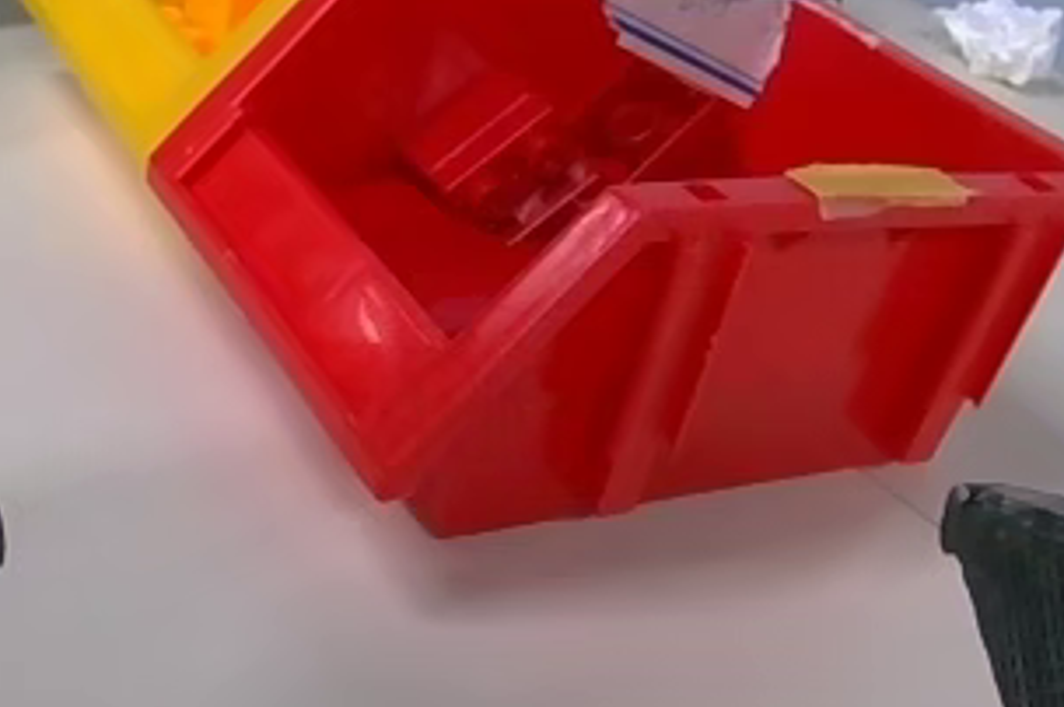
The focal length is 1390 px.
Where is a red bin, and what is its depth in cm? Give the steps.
Position in the image: (512, 222)
Edges: (185, 232), (1041, 289)
Size in the image = √((1041 - 185)² + (289 - 232)²) = 858 px
Real size ≈ 18.6 cm
Depth = focal length · real size / size in the image = 1390 · 18.6 / 858 = 30.1 cm
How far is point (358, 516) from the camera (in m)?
0.276
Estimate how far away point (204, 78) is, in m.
0.321
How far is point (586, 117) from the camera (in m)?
0.334
